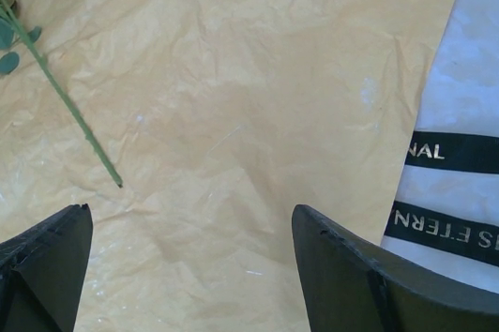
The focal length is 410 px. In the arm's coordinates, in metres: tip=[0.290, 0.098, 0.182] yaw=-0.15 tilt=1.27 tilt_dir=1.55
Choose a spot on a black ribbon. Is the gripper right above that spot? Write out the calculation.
Black ribbon: at (487, 243)
Where the gripper would land: (283, 263)
Gap right in the picture ≈ 0.127 m
Gap up in the picture ≈ 0.005 m
Picture right, in the arm's axes = (cos(yaw), sin(yaw)) = (cos(-0.15), sin(-0.15)) = (0.989, -0.149)
Picture up, in the arm's axes = (-sin(yaw), cos(yaw)) = (0.149, 0.989)
Move = gap right · picture right + gap up · picture up = 0.127 · (0.989, -0.149) + 0.005 · (0.149, 0.989) = (0.126, -0.014) m
New position = tip + move = (0.290, 0.098) + (0.126, -0.014) = (0.416, 0.084) m
Distance to move = √(0.126² + (-0.014)²) = 0.127 m
Lined up (within 0.02 m)? 0.127 ≥ 0.02, so no
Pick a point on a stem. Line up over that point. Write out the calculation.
Stem: at (12, 18)
Where the gripper would land: (283, 263)
Gap right in the picture ≈ -0.292 m
Gap up in the picture ≈ 0.294 m
Picture right, in the arm's axes = (cos(yaw), sin(yaw)) = (cos(-0.15), sin(-0.15)) = (0.989, -0.149)
Picture up, in the arm's axes = (-sin(yaw), cos(yaw)) = (0.149, 0.989)
Move = gap right · picture right + gap up · picture up = -0.292 · (0.989, -0.149) + 0.294 · (0.149, 0.989) = (-0.245, 0.334) m
New position = tip + move = (0.290, 0.098) + (-0.245, 0.334) = (0.045, 0.432) m
Distance to move = √((-0.245)² + 0.334²) = 0.414 m
Lined up before moving (within 0.02 m)? 0.414 ≥ 0.02, so no
